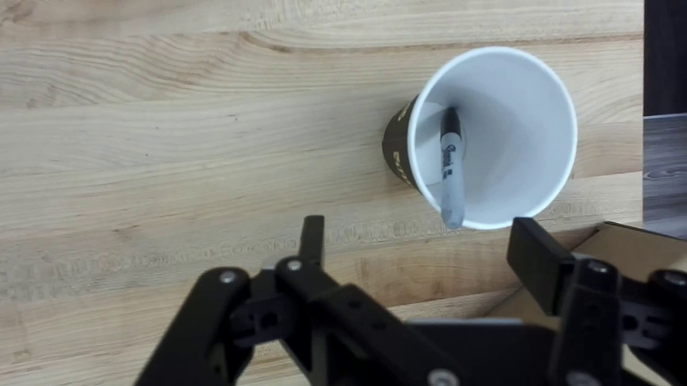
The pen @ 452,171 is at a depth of 20.2 cm.
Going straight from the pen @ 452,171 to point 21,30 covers 27.9 cm.
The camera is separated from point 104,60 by 25.8 cm.
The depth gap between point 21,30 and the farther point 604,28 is 5.9 cm.
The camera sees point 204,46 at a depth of 26.6 cm.
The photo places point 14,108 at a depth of 25.3 cm.
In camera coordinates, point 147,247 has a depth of 27.3 cm.
